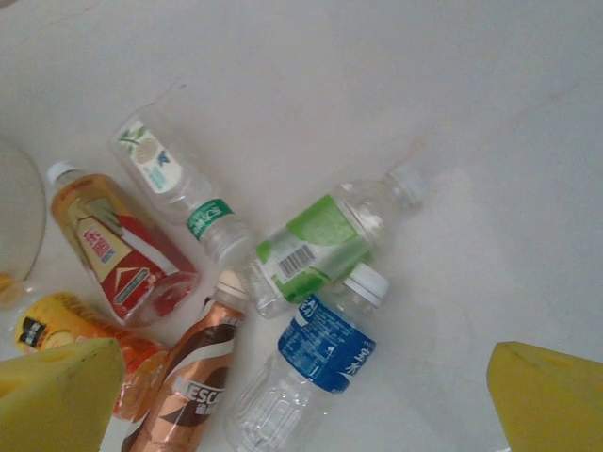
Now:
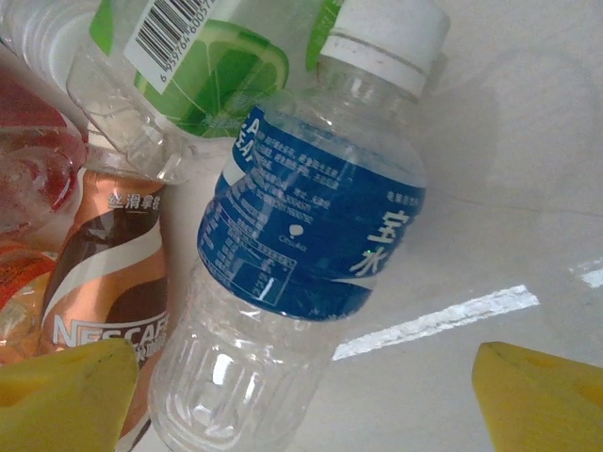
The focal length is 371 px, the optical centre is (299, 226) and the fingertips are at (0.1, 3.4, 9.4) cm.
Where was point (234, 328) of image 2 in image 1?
[293, 387]
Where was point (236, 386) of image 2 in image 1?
[286, 416]
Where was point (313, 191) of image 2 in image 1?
[339, 335]
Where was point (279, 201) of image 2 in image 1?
[326, 336]
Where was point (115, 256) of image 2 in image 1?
[216, 349]
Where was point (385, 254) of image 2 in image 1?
[359, 366]
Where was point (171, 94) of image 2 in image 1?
[286, 286]
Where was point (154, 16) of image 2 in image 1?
[288, 258]
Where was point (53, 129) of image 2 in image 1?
[192, 274]
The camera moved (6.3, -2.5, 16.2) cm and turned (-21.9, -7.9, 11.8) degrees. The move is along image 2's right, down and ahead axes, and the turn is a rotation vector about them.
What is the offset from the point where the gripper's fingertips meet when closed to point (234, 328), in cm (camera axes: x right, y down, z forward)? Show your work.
Same point in image 1: (293, 387)
Lens distortion: small
Without the rotation = (293, 387) rotated by (21.9, 7.9, -11.8) degrees = (360, 231)
Parallax in x = 360 − 234 = 126 px
Pixels from centre = 360 − 299 = 61 px
Depth = (focal length × move right − pixels from centre × move ahead) ÷ parallax = (371 × 6.3 − 61 × 16.2) ÷ 126 = (2337.3 − 988.2) ÷ 126 = 1349.1 ÷ 126 = 10.7 cm
Right of the camera = (x − centre x) × depth ÷ focal length = (234 − 299) × 10.7 ÷ 371 = -1.9 cm
Down from the camera = (y − centre y) × depth ÷ focal length = (328 − 226) × 10.7 ÷ 371 = 2.9 cm
From the fingertips = (right, down, depth) − fingertips = (-1.9, 2.9, 10.7) − (0.1, 3.4, 9.4) = (-2.0, -0.5, 1.3) cm
If I closed now, would that point be between the fingertips? maybe
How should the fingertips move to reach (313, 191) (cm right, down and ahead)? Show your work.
Same point in image 1: (339, 335)
Lens distortion: small
Without the rotation = (339, 335) rotated by (21.9, 7.9, -11.8) degrees = (397, 176)
Parallax in x = 397 − 313 = 84 px
Pixels from centre = 397 − 299 = 98 px
Depth = (focal length × move right − pixels from centre × move ahead) ÷ parallax = (371 × 6.3 − 98 × 16.2) ÷ 84 = (2337.3 − 1587.6) ÷ 84 = 749.7 ÷ 84 = 8.9 cm
Right of the camera = (x − centre x) × depth ÷ focal length = (313 − 299) × 8.9 ÷ 371 = 0.3 cm
Down from the camera = (y − centre y) × depth ÷ focal length = (191 − 226) × 8.9 ÷ 371 = -0.8 cm
From the fingertips = (right, down, depth) − fingertips = (0.3, -0.8, 8.9) − (0.1, 3.4, 9.4) = (0.2, -4.2, -0.5) cm
If I closed now, would that point be between the fingertips? no
